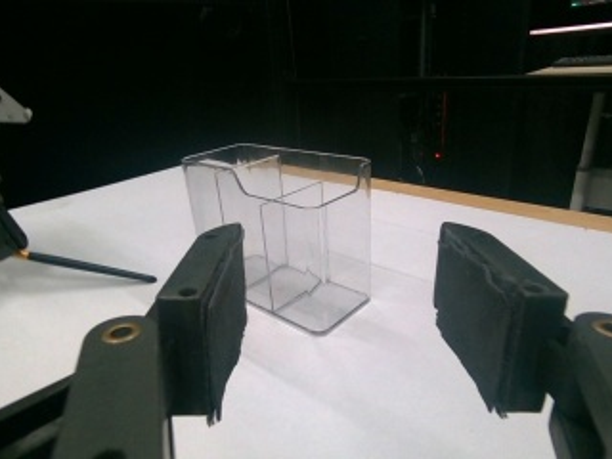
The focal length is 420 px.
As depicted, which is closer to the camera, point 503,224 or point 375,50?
point 503,224

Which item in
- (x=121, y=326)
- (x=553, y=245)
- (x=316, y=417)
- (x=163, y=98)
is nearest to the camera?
(x=121, y=326)

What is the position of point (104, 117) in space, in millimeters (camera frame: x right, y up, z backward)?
(-556, 309, -1140)

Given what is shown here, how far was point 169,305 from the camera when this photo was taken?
0.069 meters

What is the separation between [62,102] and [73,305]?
93.4cm

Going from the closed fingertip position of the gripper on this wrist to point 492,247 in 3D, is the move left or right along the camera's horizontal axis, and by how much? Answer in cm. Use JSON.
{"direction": "right", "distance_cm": 3.1}

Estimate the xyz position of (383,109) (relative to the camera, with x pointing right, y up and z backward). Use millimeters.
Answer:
(307, 474, -1648)

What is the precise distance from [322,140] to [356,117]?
0.182 metres

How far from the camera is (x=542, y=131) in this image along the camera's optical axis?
1.708m

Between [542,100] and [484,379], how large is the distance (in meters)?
1.915

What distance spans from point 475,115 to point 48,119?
162.0cm

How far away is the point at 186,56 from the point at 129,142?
34.4cm

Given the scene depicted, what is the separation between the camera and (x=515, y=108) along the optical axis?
1.550 metres

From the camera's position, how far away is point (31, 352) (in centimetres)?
26.9

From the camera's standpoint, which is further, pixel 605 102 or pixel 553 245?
pixel 605 102

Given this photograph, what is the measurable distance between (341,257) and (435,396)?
9.3 centimetres

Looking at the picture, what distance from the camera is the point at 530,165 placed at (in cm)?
174.5

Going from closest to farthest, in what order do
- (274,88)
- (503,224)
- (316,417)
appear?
1. (316,417)
2. (503,224)
3. (274,88)

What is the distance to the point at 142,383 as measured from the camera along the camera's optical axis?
0.055 meters

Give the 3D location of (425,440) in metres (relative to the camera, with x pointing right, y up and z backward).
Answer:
(0.054, -0.096, -0.189)

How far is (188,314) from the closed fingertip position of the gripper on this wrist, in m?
0.052

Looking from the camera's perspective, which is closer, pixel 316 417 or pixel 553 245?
pixel 316 417

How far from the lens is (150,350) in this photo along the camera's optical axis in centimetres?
6.2

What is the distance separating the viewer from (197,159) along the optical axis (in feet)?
1.031

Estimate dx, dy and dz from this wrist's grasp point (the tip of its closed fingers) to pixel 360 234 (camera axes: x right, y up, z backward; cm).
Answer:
(2.6, 0.3, -15.3)

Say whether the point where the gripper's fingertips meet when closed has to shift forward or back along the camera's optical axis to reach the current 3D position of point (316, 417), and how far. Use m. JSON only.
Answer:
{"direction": "forward", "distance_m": 0.093}

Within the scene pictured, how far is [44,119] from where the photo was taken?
1.024m
